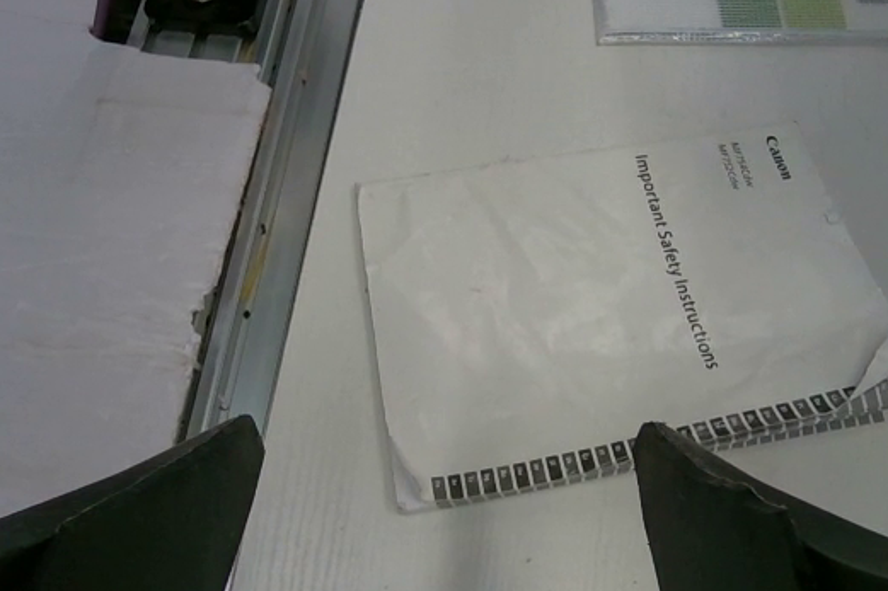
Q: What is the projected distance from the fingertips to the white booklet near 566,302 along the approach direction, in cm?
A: Roughly 16.2 centimeters.
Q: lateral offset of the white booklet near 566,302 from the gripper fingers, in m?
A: Right by 0.053 meters.
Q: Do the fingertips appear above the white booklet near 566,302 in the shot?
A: No.
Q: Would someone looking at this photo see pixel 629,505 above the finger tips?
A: No.
